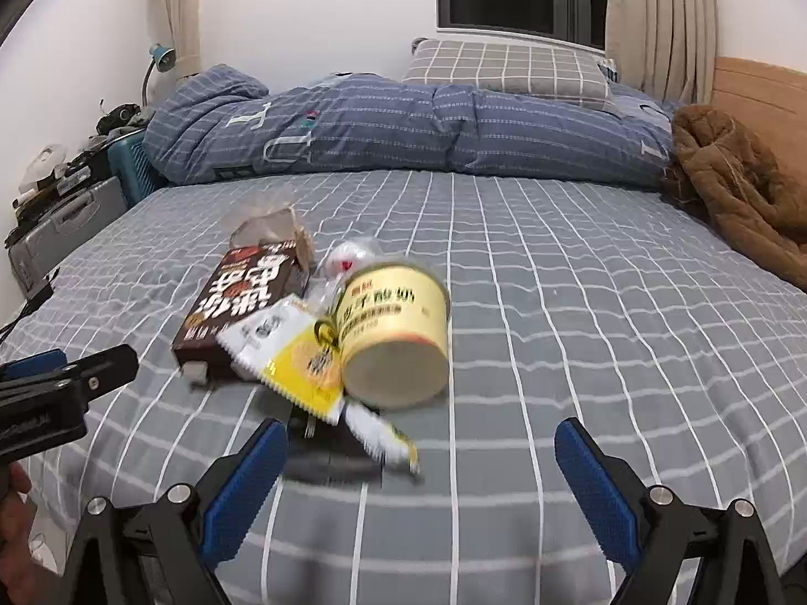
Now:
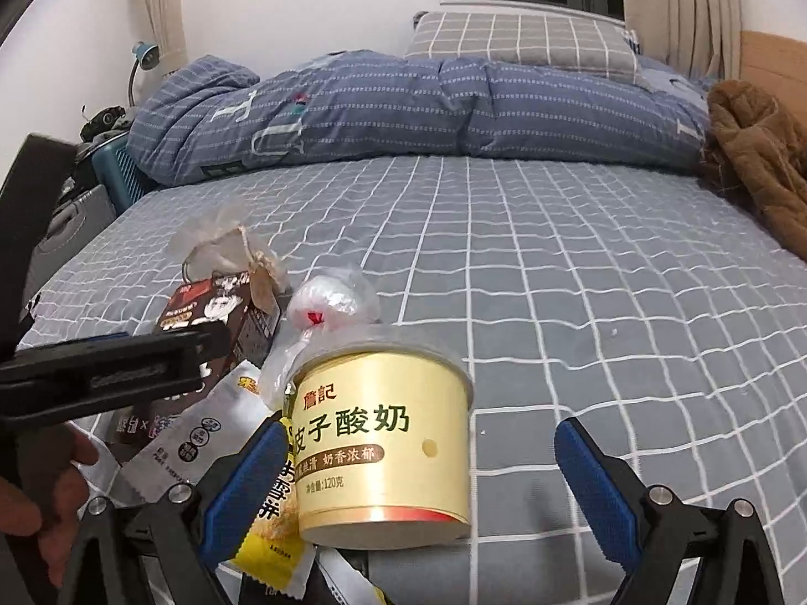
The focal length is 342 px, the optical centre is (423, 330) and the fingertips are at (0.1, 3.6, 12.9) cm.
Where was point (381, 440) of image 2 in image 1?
[399, 303]
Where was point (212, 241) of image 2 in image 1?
[264, 216]
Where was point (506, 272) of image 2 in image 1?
[478, 254]
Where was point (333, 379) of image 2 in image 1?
[371, 278]
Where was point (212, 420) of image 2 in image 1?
[278, 317]
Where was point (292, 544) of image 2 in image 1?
[332, 389]
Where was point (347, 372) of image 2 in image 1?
[379, 275]
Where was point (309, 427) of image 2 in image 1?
[354, 305]
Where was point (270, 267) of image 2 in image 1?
[307, 238]
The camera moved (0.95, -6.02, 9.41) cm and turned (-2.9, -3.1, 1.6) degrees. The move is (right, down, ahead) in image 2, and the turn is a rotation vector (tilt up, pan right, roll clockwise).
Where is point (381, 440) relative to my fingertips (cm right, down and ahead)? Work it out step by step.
Same point in image 1: (399, 303)
Lens distortion: small
With the camera's turn undone = (399, 303) rotated by (2.9, 3.1, -1.6) degrees = (416, 286)
Shift in y = 286 - 440 = -154 px
Pixels from centre = 286 - 330 = -44 px
Depth = (focal length * move down - pixels from centre * move ahead) / shift = (342 * (-6.02) - (-44) * 9.41) / (-154) = (-2058.84 - (-414.04)) / (-154) = -1644.8 / (-154) = 10.7 cm
Right of the camera: about -1.4 cm
Down from the camera: about 3.6 cm
Offset = (right, down, depth) - fingertips = (-1.4, 3.6, 10.7) - (0.1, 3.6, 12.9) = (-1.5, 0.0, -2.2) cm
Between the fingers? yes
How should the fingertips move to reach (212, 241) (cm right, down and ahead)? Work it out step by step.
Same point in image 1: (264, 216)
Lens distortion: too large to triangulate
Estimated depth: about 21.5 cm
Right of the camera: about -15.9 cm
Down from the camera: about -6.7 cm
Offset = (right, down, depth) - fingertips = (-15.9, -6.7, 21.5) - (0.1, 3.6, 12.9) = (-16.0, -10.3, 8.6) cm
Between the fingers? no
